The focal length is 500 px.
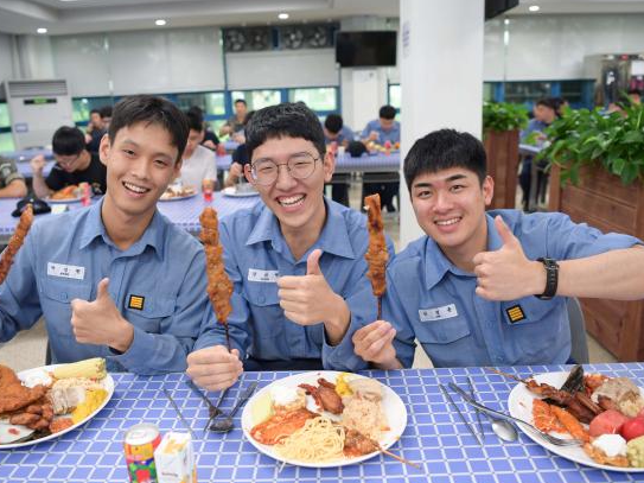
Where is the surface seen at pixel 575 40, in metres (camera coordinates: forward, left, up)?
(14.36, -7.18, 5.68)

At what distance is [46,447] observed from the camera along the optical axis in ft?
5.16

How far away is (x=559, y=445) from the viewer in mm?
1507

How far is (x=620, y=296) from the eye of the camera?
1.93m

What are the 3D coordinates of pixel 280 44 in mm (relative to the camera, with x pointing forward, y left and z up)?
(14486, 1207, 5705)

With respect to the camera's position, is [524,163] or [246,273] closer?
[246,273]

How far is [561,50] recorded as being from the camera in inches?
569

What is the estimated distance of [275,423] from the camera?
1666 millimetres

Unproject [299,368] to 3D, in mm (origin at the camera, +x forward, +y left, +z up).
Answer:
(2646, 120, -670)

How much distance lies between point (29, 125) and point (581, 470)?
15.3 m

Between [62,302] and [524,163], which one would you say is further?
[524,163]

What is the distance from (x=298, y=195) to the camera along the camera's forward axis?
2298 mm

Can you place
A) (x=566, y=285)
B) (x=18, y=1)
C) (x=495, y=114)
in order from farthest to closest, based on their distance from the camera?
1. (x=18, y=1)
2. (x=495, y=114)
3. (x=566, y=285)

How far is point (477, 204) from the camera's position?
2.21 m

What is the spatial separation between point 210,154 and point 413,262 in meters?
5.08

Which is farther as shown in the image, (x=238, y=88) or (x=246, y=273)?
(x=238, y=88)

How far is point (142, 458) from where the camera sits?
1.26 metres

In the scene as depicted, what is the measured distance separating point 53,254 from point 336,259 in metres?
1.43

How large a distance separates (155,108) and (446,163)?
1.37m

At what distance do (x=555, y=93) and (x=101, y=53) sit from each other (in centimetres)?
1339

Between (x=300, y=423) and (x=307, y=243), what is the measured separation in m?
1.09

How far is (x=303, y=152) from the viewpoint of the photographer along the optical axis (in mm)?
2269

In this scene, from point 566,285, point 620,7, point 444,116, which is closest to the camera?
point 566,285
